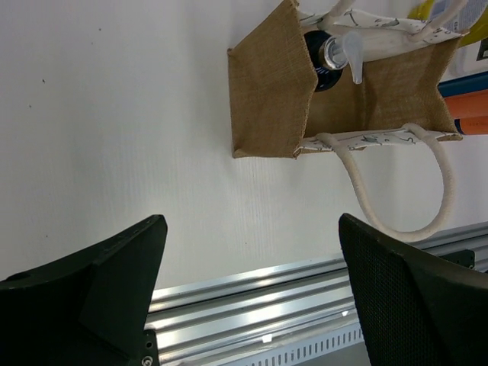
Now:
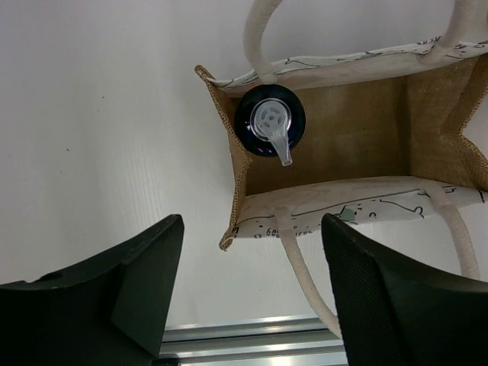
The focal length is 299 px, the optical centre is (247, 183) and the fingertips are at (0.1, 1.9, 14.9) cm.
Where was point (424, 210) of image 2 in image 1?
[413, 139]
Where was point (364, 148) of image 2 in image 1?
[332, 118]
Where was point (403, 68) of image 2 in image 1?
[382, 50]
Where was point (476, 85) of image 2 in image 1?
[438, 61]
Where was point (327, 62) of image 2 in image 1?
[365, 23]
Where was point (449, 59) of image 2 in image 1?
[421, 43]
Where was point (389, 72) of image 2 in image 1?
[367, 54]
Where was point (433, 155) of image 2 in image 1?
[395, 116]
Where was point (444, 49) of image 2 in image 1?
[430, 30]
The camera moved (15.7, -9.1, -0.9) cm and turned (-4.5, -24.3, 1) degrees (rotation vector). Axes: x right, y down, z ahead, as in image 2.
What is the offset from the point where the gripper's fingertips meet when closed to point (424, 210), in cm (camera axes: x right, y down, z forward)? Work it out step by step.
In image 1: (413, 139)
Lens distortion: small
With the camera's turn undone = (413, 139) rotated by (4.5, 24.3, -1) degrees = (654, 82)
Disparity in x = 654 - 424 = 230 px
Pixels from centre = 654 - 247 = 407 px
Depth = (focal length * move right - pixels from centre * move ahead) / disparity = (299 * 15.7 - 407 * (-0.9)) / 230 = (4694.3 - (-366.3)) / 230 = 5060.6 / 230 = 22.0 cm
Right of the camera = (x - centre x) * depth / focal length = (424 - 247) * 22.0 / 299 = 13.0 cm
Down from the camera = (y - centre y) * depth / focal length = (210 - 183) * 22.0 / 299 = 2.0 cm
Offset = (right, down, depth) - fingertips = (13.0, 2.0, 22.0) - (0.1, 1.9, 14.9) = (12.9, 0.1, 7.1) cm
Would closing now pinch that exact spot? no
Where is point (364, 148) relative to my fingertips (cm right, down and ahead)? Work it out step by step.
In image 1: (332, 118)
Lens distortion: small
With the camera's turn undone = (332, 118) rotated by (4.5, 24.3, -1) degrees = (502, 69)
Disparity in x = 502 - 364 = 138 px
Pixels from centre = 502 - 247 = 255 px
Depth = (focal length * move right - pixels from centre * move ahead) / disparity = (299 * 15.7 - 255 * (-0.9)) / 138 = (4694.3 - (-229.5)) / 138 = 4923.8 / 138 = 35.7 cm
Right of the camera = (x - centre x) * depth / focal length = (364 - 247) * 35.7 / 299 = 14.0 cm
Down from the camera = (y - centre y) * depth / focal length = (148 - 183) * 35.7 / 299 = -4.2 cm
Offset = (right, down, depth) - fingertips = (14.0, -4.2, 35.7) - (0.1, 1.9, 14.9) = (13.9, -6.1, 20.8) cm
Would closing now pinch that exact spot? no
